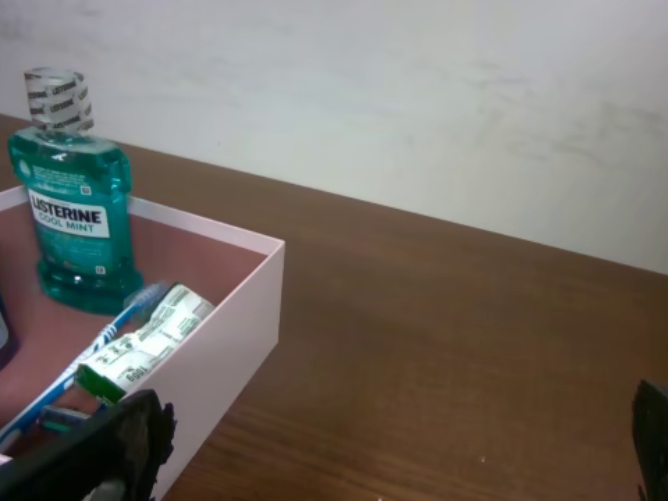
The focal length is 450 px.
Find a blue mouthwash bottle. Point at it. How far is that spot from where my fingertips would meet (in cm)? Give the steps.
Where the fingertips would meet: at (380, 415), depth ≈ 9.5 cm
Blue mouthwash bottle: at (71, 166), depth ≈ 28.8 cm
Ahead = object depth − fingertip depth = 28.8 − 9.5 = 19.3 cm
Right of the fingertips ≈ -20.0 cm
Down from the fingertips ≈ -8.8 cm
Straight-line distance = √(ahead² + right² + down²) = √(19.3² + (-20.0)² + (-8.8)²) = 29.2 cm
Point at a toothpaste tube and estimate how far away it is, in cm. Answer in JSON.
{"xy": [127, 359], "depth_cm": 26.8}
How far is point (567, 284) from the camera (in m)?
0.529
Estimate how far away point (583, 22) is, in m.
0.496
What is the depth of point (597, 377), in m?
0.390
